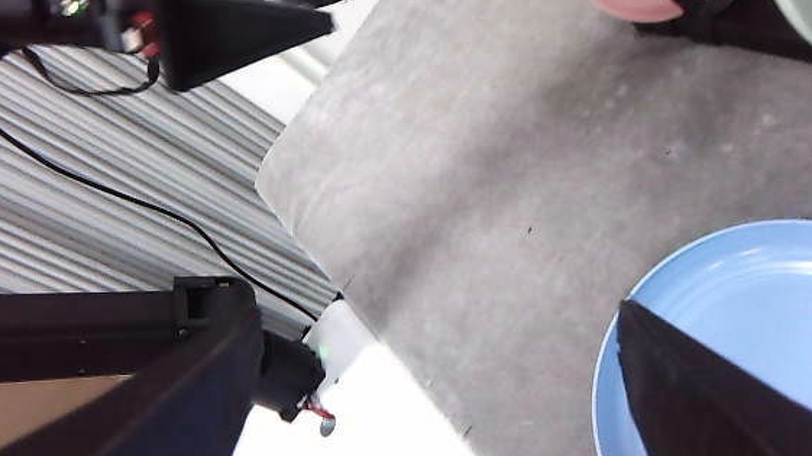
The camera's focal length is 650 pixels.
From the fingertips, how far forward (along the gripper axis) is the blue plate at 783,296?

21.4 centimetres

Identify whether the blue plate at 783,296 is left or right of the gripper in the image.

Right

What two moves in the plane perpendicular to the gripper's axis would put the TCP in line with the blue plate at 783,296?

Right by 19.4 centimetres, then down by 12.9 centimetres

